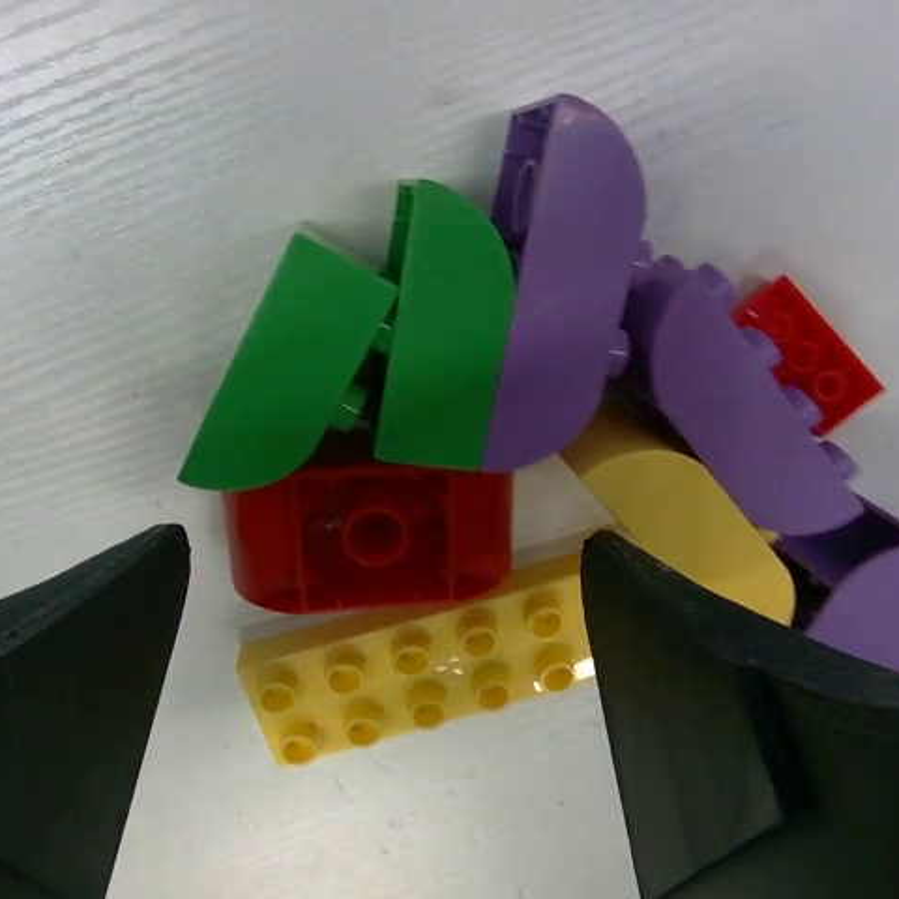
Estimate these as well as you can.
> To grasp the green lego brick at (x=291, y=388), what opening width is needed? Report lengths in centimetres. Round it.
2 cm
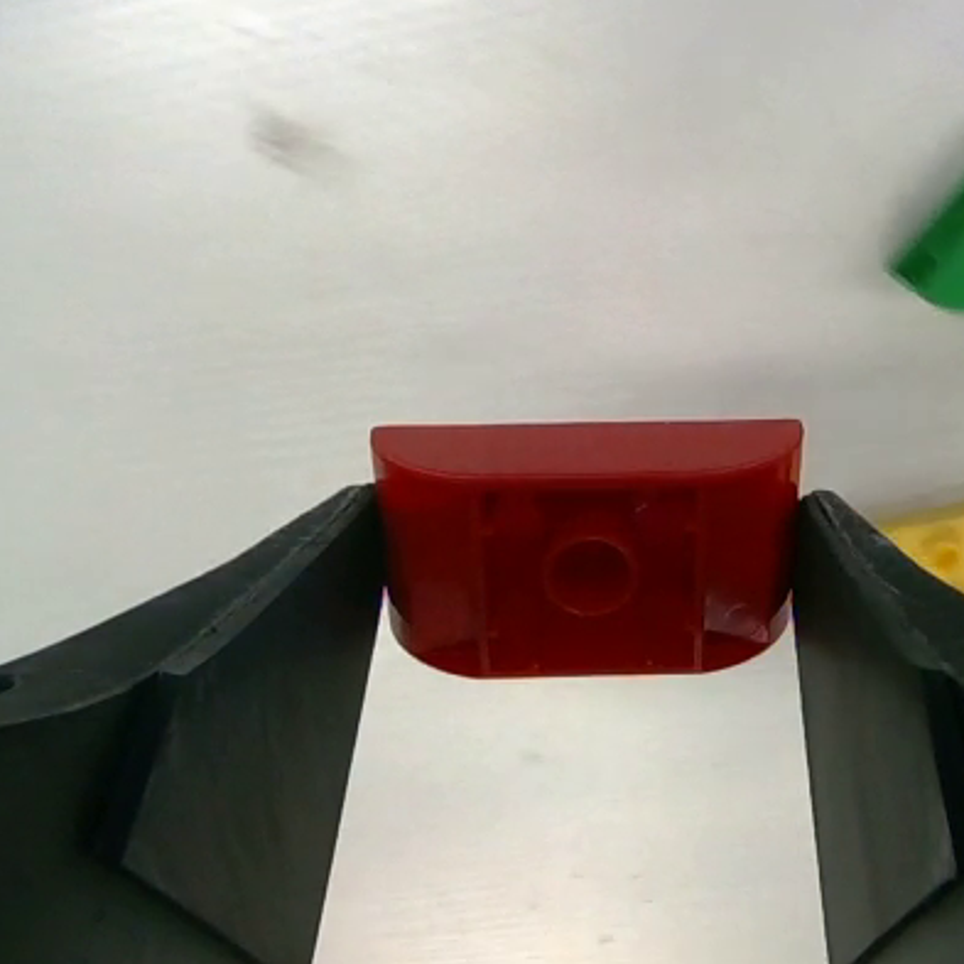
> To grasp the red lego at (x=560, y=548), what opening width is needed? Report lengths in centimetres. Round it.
3 cm
